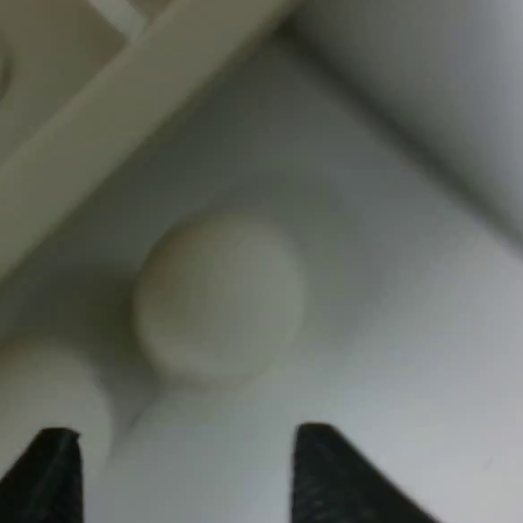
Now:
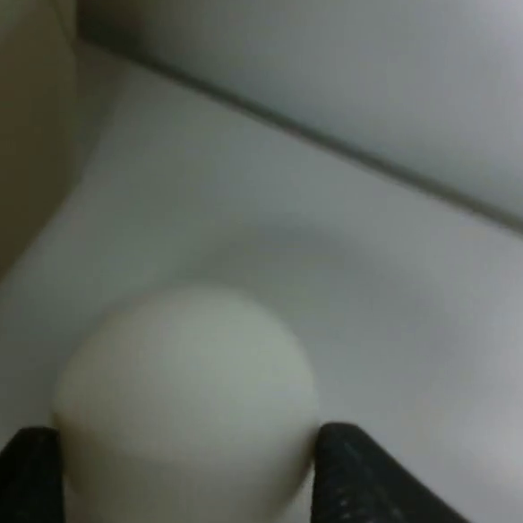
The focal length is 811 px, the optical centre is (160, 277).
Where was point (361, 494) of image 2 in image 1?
on the gripper
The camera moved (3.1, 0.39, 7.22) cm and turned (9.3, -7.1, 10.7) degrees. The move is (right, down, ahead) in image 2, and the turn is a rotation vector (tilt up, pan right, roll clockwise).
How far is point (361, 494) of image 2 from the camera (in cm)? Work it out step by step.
Match in image 1: it moves with the camera, so can't triangulate
Depth ≈ 9.5 cm
